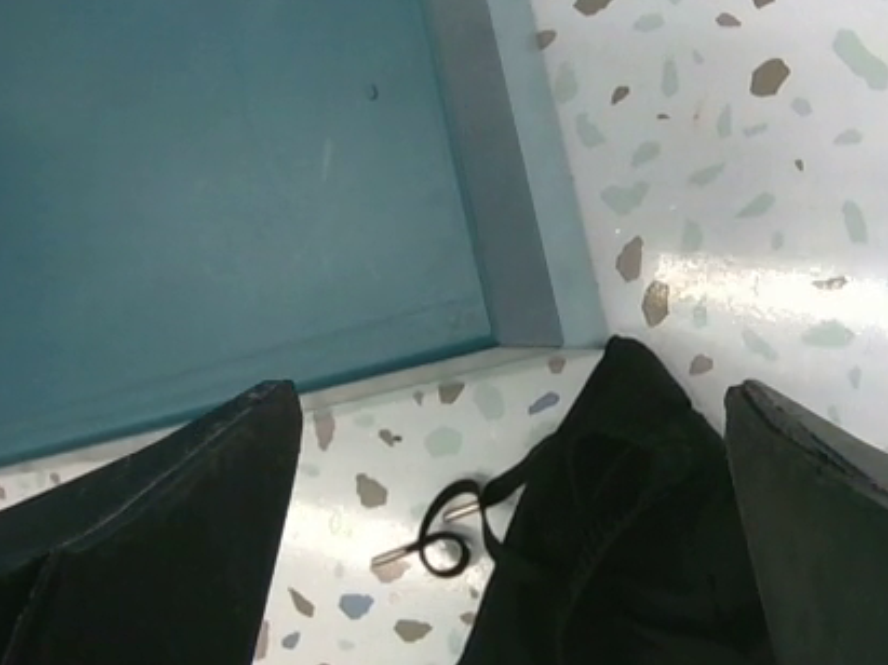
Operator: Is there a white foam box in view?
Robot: no
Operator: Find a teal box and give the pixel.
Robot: column 156, row 87
